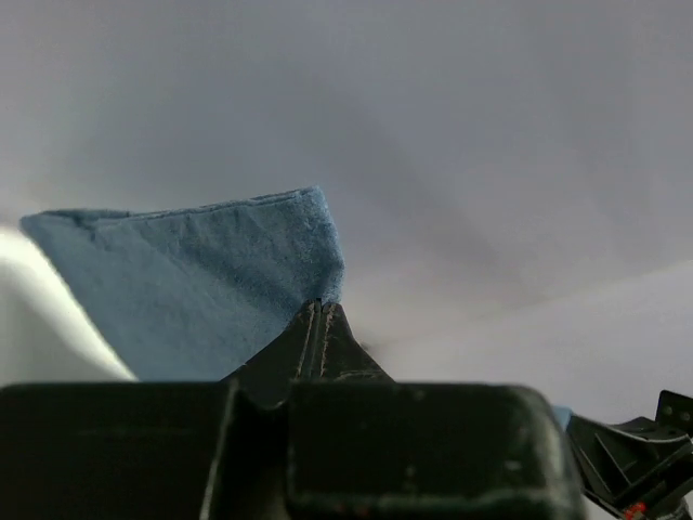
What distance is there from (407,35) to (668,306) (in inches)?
24.85

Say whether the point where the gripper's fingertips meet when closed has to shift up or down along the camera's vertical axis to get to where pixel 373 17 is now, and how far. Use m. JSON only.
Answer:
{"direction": "up", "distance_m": 0.180}

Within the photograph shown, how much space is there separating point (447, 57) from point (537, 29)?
0.206 feet

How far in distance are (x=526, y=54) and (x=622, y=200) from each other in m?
0.281

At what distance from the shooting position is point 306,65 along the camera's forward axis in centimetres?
30.8

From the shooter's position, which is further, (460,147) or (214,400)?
(460,147)

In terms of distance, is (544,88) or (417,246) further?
(417,246)

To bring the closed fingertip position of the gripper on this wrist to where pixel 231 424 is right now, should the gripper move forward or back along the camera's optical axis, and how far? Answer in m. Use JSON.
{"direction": "back", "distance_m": 0.109}

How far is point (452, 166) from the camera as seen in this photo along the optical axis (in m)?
0.419

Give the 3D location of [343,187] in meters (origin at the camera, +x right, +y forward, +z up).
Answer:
(0.006, 0.438, 0.078)

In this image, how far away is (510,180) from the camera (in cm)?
44.8

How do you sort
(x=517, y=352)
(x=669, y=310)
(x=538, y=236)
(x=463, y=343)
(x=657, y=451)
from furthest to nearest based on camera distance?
(x=463, y=343)
(x=517, y=352)
(x=669, y=310)
(x=538, y=236)
(x=657, y=451)

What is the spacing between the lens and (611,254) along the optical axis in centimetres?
62.0

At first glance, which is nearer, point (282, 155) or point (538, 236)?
point (282, 155)

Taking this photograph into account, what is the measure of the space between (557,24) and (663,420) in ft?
1.325

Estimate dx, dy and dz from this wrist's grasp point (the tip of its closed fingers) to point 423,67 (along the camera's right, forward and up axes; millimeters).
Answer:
(69, 167, 164)

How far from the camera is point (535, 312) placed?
776 mm

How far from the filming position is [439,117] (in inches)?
14.24

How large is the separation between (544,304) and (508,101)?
0.524 meters

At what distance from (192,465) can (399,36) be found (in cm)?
31.7

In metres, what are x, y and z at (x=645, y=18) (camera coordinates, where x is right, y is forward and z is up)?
(0.215, 0.295, 0.171)

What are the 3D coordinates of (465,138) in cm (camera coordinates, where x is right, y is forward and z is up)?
(11.5, 38.6, 11.5)

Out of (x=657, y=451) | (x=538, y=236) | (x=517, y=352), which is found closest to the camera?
(x=657, y=451)

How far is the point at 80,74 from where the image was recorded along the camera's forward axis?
29.9 cm

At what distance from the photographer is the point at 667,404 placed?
43.7cm

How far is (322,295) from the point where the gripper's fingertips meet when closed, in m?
0.008

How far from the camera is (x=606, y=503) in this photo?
14.50 inches
